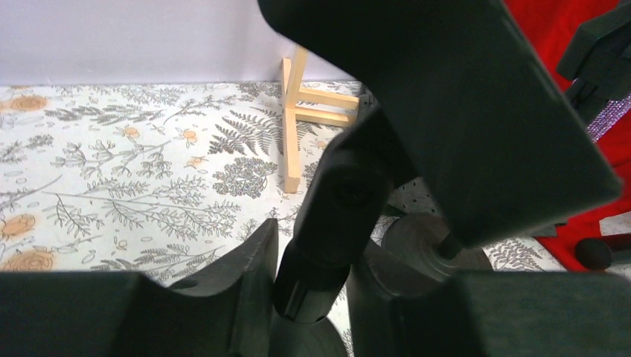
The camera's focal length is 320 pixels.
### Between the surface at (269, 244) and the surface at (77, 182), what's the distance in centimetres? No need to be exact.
25

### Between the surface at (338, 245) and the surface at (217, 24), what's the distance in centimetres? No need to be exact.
41

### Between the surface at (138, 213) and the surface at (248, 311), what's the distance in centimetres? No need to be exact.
23

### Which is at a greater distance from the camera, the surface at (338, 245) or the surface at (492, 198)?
surface at (338, 245)

